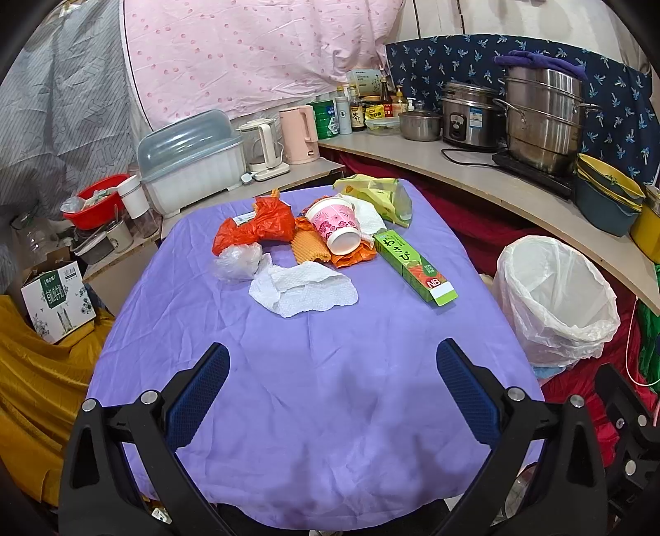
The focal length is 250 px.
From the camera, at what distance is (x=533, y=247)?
37.9 centimetres

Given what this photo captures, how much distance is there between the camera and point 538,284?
0.41m

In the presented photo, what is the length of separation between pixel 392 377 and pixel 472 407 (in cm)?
20.4

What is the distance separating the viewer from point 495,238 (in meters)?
0.56

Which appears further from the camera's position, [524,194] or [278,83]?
[278,83]

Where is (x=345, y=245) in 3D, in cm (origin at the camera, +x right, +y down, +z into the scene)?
(2.3, -3.4, 39.3)

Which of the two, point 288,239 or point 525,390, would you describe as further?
point 288,239

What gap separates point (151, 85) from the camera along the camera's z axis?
595 mm

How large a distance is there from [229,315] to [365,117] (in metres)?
1.15

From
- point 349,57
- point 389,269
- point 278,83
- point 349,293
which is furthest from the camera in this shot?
point 349,57

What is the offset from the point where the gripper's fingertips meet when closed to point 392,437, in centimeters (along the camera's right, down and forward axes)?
(6.1, 13.6, 7.8)

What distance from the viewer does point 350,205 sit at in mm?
433

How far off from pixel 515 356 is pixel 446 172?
0.52 meters

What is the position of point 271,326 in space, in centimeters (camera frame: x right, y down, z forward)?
(-8.1, 8.0, 33.3)

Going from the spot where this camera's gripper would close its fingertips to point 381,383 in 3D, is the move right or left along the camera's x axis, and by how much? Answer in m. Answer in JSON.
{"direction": "right", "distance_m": 0.056}

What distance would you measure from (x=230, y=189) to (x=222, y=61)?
56.9 centimetres

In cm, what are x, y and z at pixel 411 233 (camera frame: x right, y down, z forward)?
(15.3, -6.5, 46.7)

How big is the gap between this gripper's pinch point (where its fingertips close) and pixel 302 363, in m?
0.18

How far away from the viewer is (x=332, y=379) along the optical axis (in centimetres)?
26.8

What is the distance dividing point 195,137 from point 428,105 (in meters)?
1.16

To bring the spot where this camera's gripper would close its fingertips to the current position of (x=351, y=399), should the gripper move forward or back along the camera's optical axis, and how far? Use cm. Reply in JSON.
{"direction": "forward", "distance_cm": 11.7}

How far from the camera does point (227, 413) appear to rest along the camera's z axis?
0.24 m

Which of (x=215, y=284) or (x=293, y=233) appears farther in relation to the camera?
(x=293, y=233)

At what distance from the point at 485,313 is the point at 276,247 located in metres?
0.38

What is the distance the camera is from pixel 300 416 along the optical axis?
236 millimetres

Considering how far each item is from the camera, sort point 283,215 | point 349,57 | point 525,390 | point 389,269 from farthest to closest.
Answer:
1. point 349,57
2. point 283,215
3. point 389,269
4. point 525,390

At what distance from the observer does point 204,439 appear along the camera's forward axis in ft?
0.70
